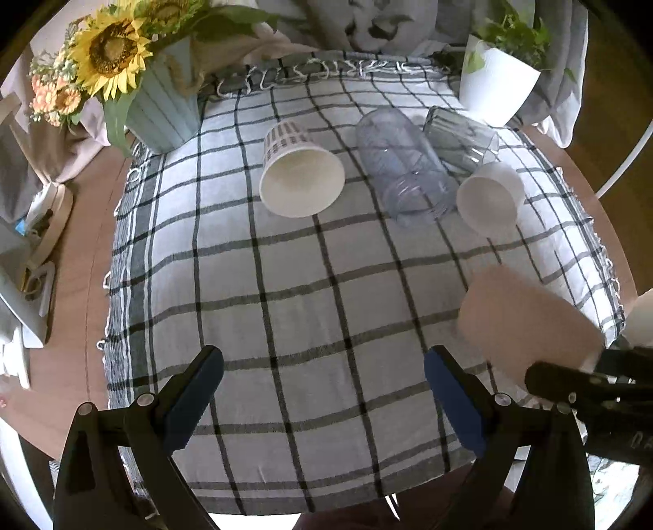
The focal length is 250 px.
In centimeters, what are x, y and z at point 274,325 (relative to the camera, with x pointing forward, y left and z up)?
(19.5, 3.9, -3.8)

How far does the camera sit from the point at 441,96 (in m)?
0.344

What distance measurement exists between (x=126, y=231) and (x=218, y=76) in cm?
31.6

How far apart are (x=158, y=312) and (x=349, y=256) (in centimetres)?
18.7

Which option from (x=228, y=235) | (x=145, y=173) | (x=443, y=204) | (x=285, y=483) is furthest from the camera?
(x=145, y=173)

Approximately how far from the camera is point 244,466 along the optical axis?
15.0 cm

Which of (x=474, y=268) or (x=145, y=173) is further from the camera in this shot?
(x=145, y=173)

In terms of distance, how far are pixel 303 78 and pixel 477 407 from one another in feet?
1.620

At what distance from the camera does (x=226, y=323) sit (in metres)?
0.195

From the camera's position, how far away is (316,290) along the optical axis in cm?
20.5

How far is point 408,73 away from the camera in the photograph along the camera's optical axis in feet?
1.181

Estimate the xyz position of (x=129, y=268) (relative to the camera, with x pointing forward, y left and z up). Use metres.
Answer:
(0.214, 0.211, 0.010)

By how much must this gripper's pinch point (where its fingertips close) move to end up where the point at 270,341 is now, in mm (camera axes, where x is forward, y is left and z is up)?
(59, 41, -16)

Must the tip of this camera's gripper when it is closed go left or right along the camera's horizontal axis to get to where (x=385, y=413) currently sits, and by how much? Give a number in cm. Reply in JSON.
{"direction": "right", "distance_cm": 4.8}

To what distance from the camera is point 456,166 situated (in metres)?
0.264

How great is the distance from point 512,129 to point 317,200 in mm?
442

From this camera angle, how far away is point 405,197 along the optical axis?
0.186 m

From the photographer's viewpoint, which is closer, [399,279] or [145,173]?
[399,279]

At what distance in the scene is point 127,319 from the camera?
0.193m

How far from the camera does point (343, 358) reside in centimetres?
18.4

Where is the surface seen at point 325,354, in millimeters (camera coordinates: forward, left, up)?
(186, -2, -60)

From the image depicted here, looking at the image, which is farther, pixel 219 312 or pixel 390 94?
pixel 390 94

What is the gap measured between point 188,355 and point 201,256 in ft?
0.306

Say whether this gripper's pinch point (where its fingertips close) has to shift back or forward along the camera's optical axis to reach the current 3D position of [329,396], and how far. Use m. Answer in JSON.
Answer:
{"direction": "forward", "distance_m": 0.043}

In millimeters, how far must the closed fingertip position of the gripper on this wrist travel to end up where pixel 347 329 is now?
66

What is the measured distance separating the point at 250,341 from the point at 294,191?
0.129 metres

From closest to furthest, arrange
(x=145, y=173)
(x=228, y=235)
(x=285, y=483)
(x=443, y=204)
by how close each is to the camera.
(x=285, y=483) → (x=443, y=204) → (x=228, y=235) → (x=145, y=173)
